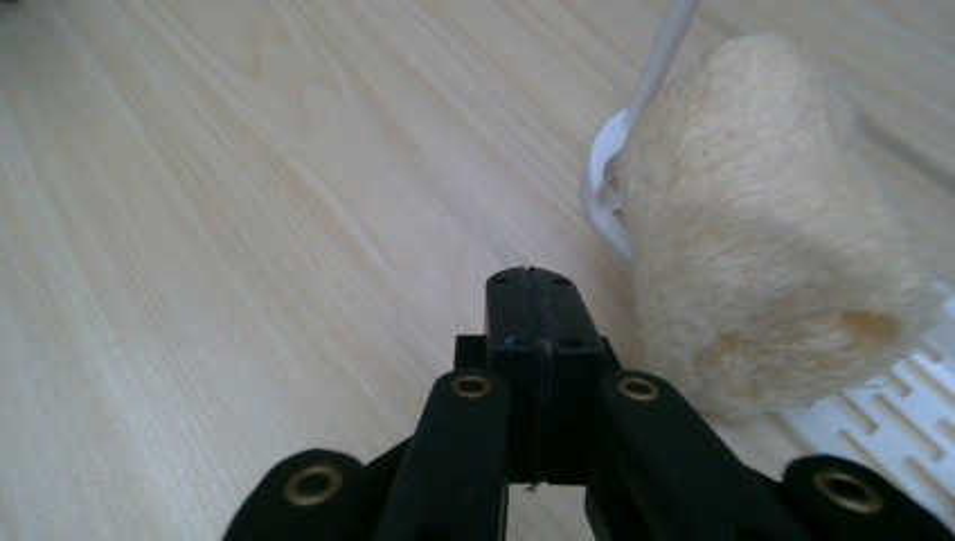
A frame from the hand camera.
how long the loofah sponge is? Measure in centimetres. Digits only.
8.9

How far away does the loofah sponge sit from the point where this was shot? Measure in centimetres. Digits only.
10.7

